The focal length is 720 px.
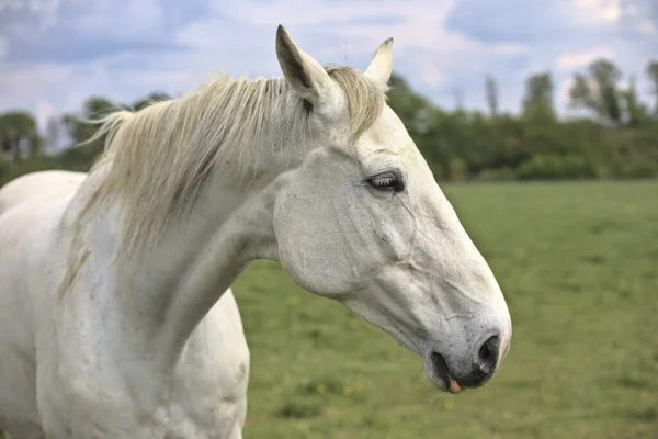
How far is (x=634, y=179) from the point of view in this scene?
3403 centimetres

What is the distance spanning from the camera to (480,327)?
1.87 metres

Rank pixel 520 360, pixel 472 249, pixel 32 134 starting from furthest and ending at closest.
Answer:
pixel 32 134 > pixel 520 360 > pixel 472 249

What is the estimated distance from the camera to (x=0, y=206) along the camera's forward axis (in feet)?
12.7

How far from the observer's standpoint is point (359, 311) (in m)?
2.09

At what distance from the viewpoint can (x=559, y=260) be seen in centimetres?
1119

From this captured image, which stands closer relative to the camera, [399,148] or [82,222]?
[399,148]

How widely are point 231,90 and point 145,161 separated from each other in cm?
39

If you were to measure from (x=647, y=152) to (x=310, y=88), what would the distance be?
159ft

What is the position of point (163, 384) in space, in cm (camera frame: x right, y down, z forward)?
(-54, 54, 236)

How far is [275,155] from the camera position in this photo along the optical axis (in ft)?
6.98

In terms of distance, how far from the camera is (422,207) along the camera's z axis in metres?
1.97

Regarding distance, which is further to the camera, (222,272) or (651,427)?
(651,427)

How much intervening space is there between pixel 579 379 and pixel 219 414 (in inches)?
179

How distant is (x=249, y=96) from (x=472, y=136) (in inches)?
1802

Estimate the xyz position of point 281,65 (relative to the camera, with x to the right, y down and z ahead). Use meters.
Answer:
(-0.13, -0.42, 1.96)

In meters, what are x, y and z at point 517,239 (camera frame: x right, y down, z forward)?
(3.43, 0.37, 13.09)

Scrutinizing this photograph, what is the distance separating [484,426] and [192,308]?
3488mm

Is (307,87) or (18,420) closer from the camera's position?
(307,87)

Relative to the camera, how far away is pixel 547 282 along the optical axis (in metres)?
9.81

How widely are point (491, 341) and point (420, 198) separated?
43 centimetres

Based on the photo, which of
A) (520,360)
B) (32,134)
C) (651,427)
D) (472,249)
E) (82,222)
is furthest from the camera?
(32,134)

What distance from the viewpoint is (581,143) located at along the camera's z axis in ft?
150
